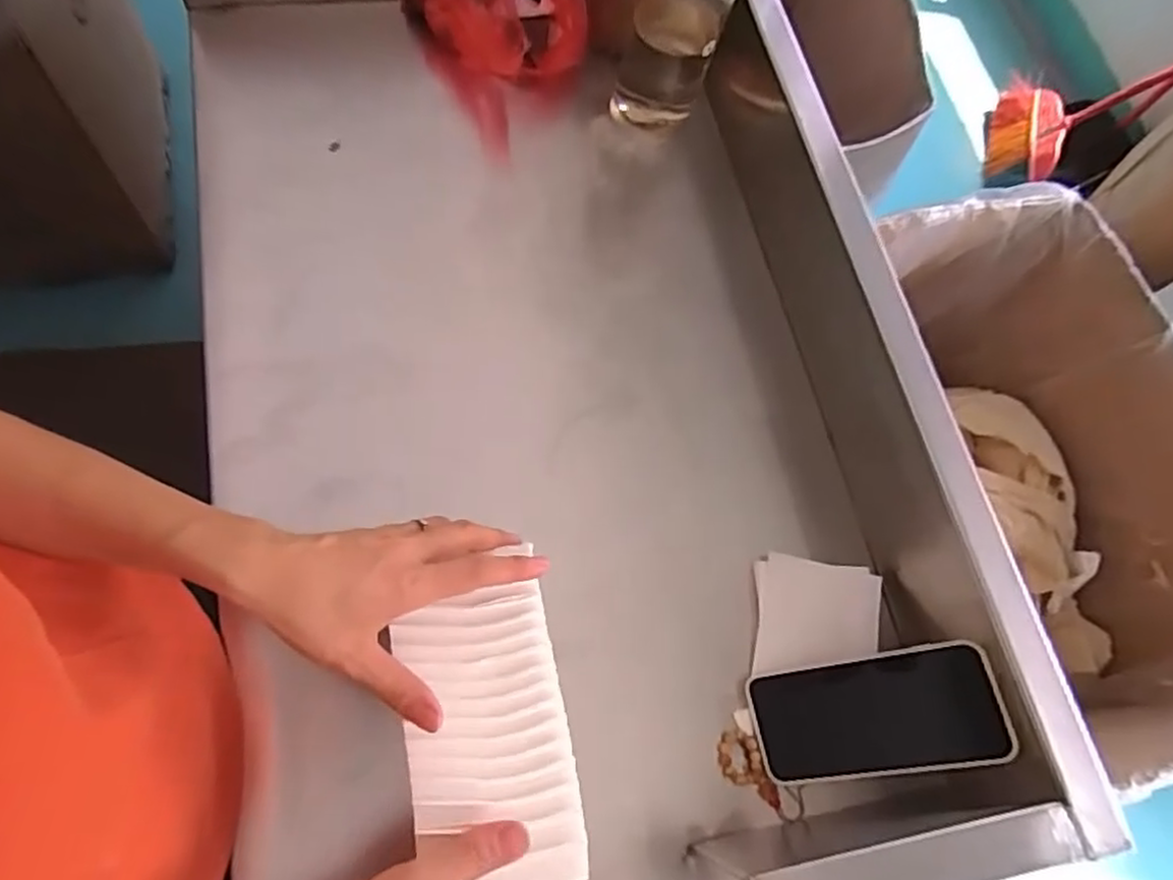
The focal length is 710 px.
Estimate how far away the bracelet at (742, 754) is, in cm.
50.5
